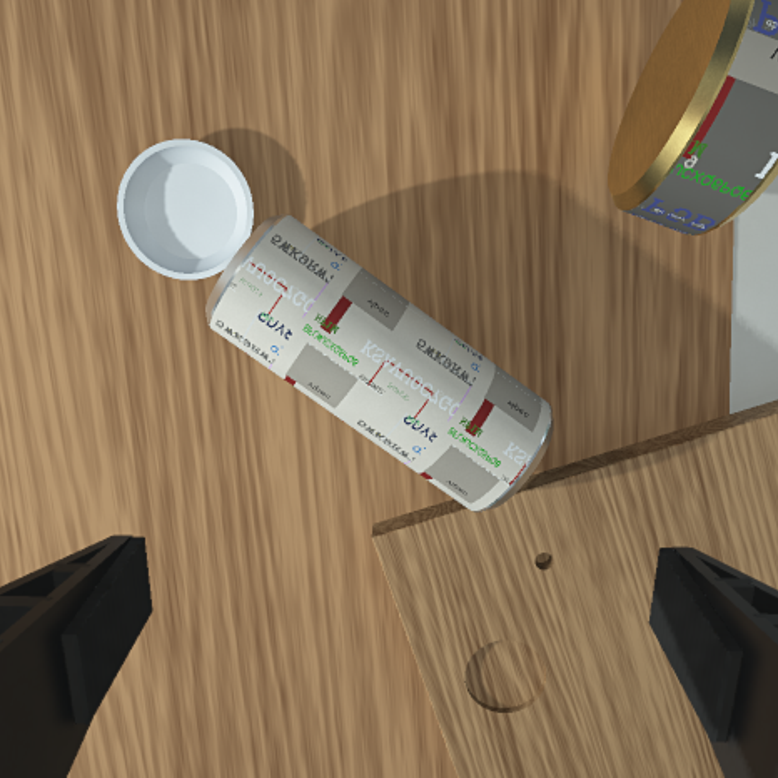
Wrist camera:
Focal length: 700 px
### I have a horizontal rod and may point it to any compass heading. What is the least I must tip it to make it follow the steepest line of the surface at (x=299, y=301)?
12°.

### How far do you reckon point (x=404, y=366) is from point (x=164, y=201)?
12.6 centimeters.

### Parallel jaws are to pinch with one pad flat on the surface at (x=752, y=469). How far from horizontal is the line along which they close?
90°.

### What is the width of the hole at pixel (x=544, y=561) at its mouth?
0.8 centimeters.

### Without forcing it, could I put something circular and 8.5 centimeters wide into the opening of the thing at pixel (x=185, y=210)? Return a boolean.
False

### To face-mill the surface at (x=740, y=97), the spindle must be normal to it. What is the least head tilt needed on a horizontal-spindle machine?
77°.

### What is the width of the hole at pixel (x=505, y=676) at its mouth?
3.6 centimeters.

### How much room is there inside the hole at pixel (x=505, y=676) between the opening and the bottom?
0.3 centimeters.

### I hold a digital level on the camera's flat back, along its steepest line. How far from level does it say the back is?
12°.

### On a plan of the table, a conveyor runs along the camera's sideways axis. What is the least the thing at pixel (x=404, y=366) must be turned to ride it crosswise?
58°.

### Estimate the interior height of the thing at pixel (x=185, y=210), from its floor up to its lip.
0.8 centimeters.

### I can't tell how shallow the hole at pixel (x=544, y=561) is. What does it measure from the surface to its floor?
0.7 centimeters.

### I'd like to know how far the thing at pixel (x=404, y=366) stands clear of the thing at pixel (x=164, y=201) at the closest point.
0.5 centimeters.

